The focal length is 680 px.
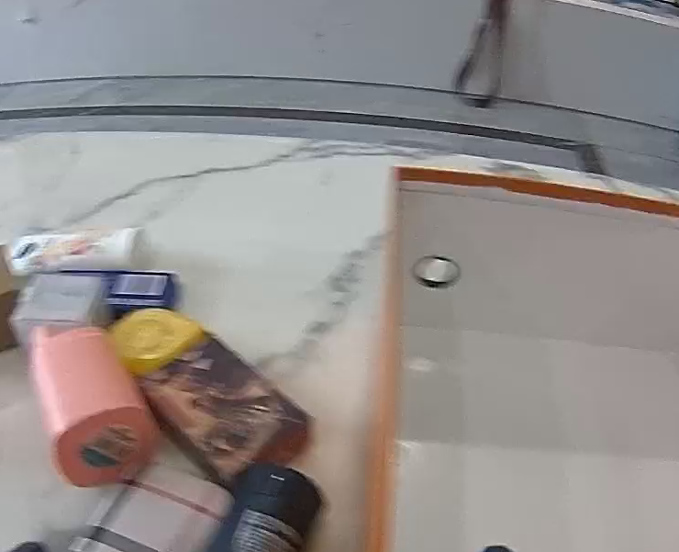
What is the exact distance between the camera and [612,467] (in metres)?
0.367

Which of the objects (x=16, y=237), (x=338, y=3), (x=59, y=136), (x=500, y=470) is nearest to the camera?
(x=500, y=470)

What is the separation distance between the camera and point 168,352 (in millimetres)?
393

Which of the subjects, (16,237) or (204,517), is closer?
(204,517)

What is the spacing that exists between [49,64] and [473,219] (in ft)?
5.910

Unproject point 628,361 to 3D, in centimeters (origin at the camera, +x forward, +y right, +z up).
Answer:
(43.4, 19.7, -5.1)

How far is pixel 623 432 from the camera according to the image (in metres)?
0.387

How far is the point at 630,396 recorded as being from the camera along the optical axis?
0.411 meters

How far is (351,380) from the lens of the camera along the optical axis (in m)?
0.413

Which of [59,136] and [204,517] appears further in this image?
[59,136]

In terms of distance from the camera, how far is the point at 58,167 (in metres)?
0.615

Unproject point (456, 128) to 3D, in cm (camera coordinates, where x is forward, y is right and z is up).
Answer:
(164.7, 28.8, 36.6)

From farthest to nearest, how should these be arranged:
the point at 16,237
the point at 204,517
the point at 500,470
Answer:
the point at 16,237 > the point at 500,470 > the point at 204,517

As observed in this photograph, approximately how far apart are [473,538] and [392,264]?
14.6 centimetres

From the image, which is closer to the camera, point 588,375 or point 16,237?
point 588,375

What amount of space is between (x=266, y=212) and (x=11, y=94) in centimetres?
162.0

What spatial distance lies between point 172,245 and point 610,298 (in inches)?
12.54

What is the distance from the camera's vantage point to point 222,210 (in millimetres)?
557

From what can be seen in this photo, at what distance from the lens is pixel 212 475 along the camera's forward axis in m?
0.337

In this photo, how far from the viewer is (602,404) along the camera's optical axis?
405mm

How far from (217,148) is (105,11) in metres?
1.351

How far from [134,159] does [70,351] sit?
0.319m

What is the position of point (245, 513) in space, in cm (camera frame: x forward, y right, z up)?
(29.8, -4.2, -10.8)
